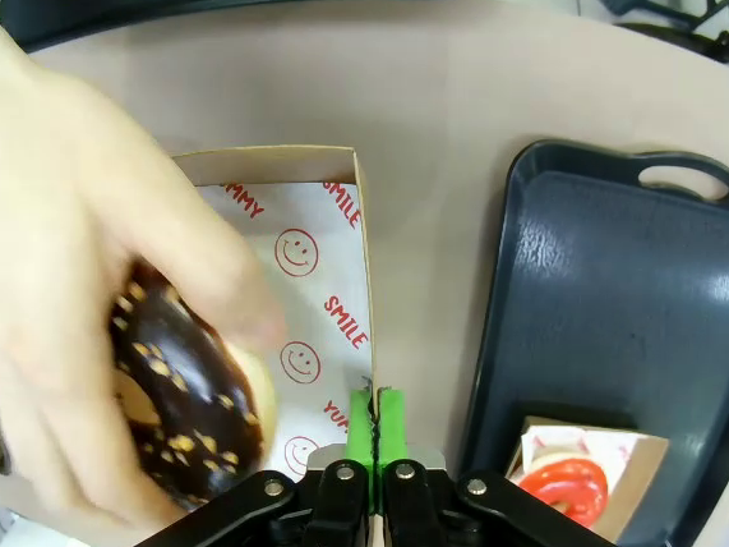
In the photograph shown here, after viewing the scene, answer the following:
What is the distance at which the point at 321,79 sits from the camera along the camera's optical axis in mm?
300

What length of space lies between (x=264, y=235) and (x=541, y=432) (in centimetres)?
24.4

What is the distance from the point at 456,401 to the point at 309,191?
24.5cm

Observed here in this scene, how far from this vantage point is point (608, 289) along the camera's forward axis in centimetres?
31.0

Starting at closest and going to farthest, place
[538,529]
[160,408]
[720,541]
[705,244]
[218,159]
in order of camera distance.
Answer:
[538,529] → [160,408] → [218,159] → [705,244] → [720,541]

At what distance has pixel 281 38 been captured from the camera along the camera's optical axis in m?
0.295

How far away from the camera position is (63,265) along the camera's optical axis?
0.103 metres

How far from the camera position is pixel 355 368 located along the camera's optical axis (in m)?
0.164

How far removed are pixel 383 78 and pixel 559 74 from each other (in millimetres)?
123

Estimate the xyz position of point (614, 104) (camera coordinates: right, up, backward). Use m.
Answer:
(0.178, 0.123, -0.283)

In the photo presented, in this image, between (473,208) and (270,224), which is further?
(473,208)

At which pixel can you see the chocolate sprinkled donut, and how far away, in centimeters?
(195,400), 12.8 centimeters

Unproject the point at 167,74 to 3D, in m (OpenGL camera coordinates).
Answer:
(-0.148, 0.150, -0.306)

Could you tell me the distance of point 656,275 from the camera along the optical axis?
30.4 cm

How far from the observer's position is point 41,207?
0.333 feet

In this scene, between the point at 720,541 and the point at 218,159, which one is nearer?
the point at 218,159

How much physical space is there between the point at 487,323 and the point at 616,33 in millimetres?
234

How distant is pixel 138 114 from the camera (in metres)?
0.315
